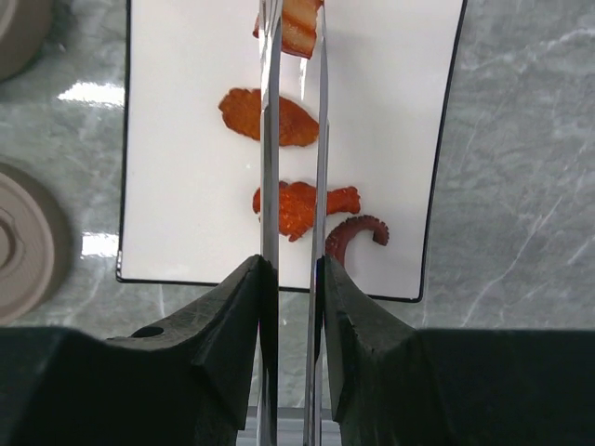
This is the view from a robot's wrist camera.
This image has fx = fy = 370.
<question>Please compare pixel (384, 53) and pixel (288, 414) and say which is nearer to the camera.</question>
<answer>pixel (384, 53)</answer>
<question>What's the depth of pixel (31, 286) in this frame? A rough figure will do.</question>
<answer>roughly 25 cm</answer>
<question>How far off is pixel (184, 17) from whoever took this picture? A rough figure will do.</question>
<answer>roughly 23 cm</answer>
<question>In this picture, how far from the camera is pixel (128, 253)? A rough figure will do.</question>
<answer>roughly 24 cm</answer>
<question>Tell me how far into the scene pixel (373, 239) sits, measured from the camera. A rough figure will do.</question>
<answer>roughly 26 cm</answer>
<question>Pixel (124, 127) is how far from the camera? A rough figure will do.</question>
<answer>roughly 24 cm</answer>
